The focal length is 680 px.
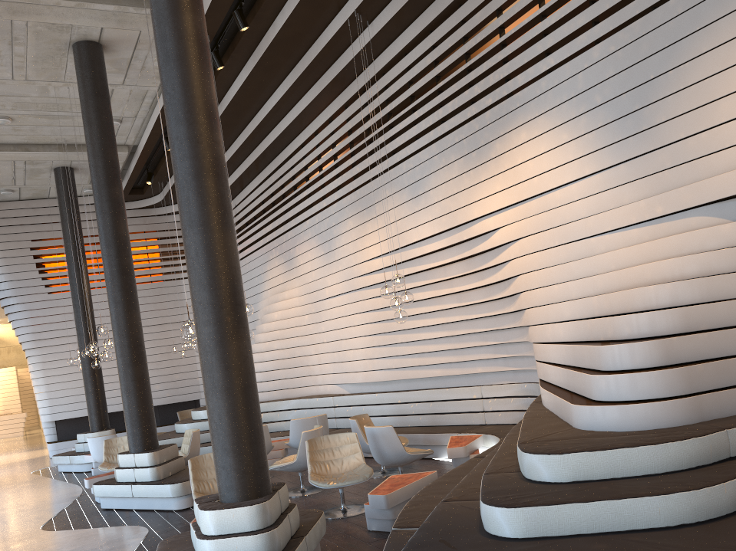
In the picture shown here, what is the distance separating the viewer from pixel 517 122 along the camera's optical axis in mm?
6943

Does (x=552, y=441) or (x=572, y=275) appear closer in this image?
(x=552, y=441)

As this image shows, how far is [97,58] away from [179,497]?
5.66 meters

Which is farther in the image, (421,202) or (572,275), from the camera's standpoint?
(421,202)

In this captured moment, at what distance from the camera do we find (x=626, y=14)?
574 cm

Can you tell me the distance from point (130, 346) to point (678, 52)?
6739mm

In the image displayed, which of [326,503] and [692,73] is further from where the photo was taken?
[326,503]

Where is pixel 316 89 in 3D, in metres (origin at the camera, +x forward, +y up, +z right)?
(10.25, 2.72, -0.76)

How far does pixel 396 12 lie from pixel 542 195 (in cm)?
299

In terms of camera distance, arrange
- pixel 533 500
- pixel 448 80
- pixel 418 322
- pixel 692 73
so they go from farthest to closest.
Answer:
pixel 418 322 > pixel 448 80 > pixel 692 73 > pixel 533 500

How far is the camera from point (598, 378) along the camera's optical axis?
14.4 feet

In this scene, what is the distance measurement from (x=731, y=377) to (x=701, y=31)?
2.59 m

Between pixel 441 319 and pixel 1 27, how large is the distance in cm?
644

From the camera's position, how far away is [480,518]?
3.86 meters

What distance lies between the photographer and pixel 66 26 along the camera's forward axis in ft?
27.9

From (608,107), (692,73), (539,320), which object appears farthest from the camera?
(539,320)

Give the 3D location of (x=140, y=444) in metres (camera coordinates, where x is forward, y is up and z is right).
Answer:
(8.38, -2.15, -2.89)

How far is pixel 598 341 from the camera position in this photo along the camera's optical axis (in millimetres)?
5396

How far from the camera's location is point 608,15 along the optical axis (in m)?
6.05

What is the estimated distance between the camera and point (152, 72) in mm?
10100

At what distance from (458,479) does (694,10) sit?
13.4 ft

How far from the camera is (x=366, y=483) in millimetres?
7957

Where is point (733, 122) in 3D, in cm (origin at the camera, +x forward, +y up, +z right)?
(498, 107, 259)
